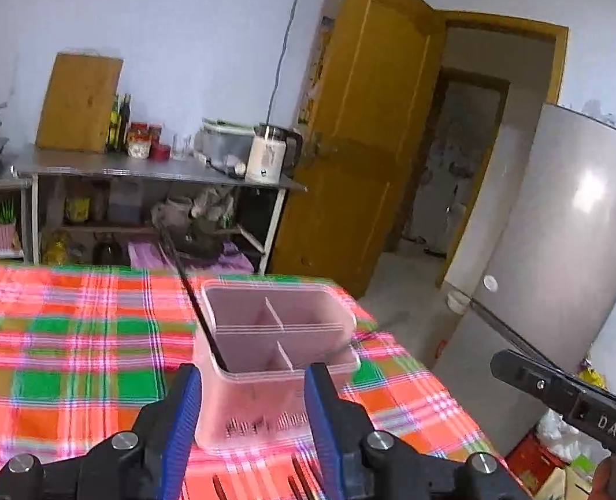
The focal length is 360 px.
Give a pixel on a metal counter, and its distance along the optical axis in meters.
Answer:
[156,169], 1.259 meters

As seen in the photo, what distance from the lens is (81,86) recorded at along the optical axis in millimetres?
1188

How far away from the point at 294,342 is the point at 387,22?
1825 millimetres

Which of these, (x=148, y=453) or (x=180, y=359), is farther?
(x=180, y=359)

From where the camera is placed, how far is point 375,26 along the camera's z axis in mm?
1530

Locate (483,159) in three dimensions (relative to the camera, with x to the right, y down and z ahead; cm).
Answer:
(158.1, -81.7, 282.1)

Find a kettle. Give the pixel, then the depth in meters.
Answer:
(268, 155), 1.426 meters

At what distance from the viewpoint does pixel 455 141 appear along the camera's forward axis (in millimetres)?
3684

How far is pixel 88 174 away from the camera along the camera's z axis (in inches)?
40.33

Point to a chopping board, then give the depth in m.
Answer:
[81, 103], 1.213 m

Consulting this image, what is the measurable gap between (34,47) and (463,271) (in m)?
3.422

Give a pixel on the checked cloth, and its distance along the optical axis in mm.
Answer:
(29,374), 281 mm

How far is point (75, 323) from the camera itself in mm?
384

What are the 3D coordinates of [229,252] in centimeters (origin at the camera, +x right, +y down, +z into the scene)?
(-36.4, 0.8, 162.2)

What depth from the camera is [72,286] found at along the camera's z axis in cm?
47.2

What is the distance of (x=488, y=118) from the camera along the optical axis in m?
3.061

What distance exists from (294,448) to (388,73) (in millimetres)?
1851

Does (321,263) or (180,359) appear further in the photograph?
(321,263)

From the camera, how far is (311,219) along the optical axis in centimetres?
183.7

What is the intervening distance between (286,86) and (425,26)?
3.058 ft
